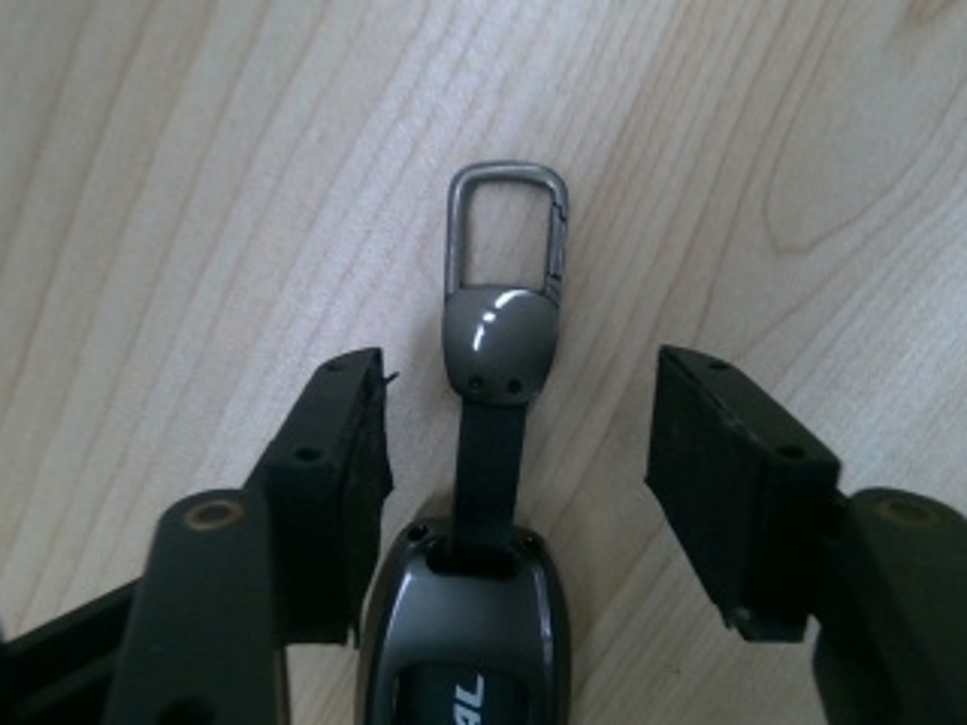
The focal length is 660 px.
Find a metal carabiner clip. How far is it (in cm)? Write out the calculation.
Pixel: (500, 318)
Opposite edges: (498, 404), (510, 162)
Span in the image = √((510 - 498)² + (404 - 162)²) = 242 px
Physical span ≈ 4.4 cm
Distance = focal length · physical span / span in the image = 660 · 4.4 / 242 = 12.0 cm
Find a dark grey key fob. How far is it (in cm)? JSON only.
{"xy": [463, 647], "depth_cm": 11.7}
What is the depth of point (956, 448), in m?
0.12
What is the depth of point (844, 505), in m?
0.07
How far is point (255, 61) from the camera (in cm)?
12.1
